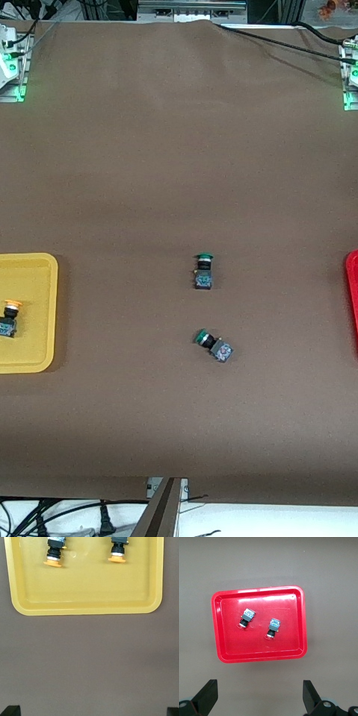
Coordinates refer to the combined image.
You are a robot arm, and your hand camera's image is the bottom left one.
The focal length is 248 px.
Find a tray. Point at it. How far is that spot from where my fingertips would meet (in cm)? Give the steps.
Where the fingertips would meet: pixel (96, 712), depth ≈ 16.4 cm
Tray: pixel (12, 590), depth ≈ 54.2 cm
Ahead = object depth − fingertip depth = 54.2 − 16.4 = 37.8 cm
Right of the fingertips ≈ -21.0 cm
Down from the fingertips ≈ -13.0 cm
Total distance = √(ahead² + right² + down²) = √(37.8² + (-21.0)² + (-13.0)²) = 45.2 cm
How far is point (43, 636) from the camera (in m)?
0.597
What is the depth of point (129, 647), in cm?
60.4
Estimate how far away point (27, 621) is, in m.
0.588
